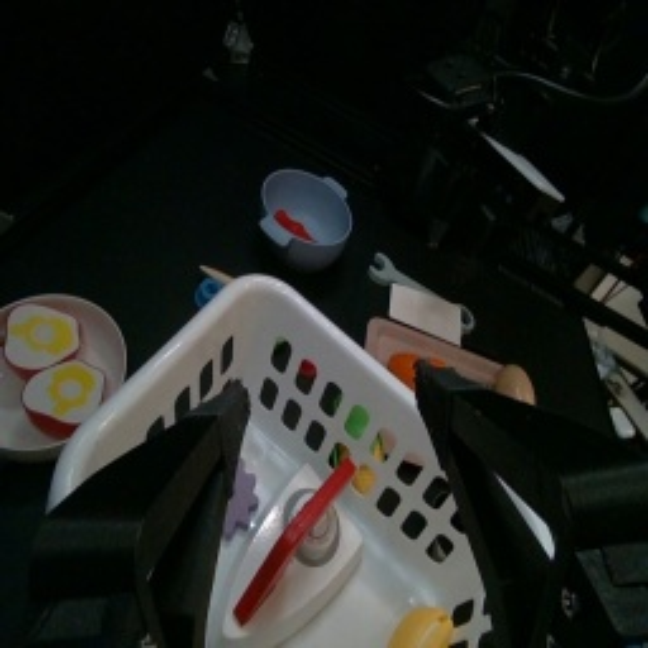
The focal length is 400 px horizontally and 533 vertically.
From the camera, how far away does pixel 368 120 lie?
0.75m

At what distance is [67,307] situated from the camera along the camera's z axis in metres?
0.39

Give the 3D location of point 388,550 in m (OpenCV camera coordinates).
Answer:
(0.058, 0.153, 0.361)

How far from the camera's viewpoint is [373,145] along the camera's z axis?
754mm

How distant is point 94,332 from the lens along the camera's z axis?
0.40 metres

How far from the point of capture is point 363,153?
75.5cm

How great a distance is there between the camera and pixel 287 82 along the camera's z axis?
0.76m

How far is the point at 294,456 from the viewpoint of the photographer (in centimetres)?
38.0

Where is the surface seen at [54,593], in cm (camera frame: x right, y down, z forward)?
(-3.8, 2.8, 5.5)

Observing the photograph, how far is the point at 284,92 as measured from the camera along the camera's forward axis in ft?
2.49

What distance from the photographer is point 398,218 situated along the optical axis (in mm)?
690

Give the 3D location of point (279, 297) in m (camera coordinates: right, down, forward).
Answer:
(-0.038, -0.018, 0.330)
